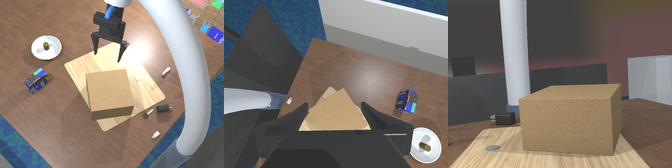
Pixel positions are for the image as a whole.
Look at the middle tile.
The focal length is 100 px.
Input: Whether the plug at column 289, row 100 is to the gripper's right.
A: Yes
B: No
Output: B
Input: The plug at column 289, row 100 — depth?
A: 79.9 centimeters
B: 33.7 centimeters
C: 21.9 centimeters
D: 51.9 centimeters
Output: D
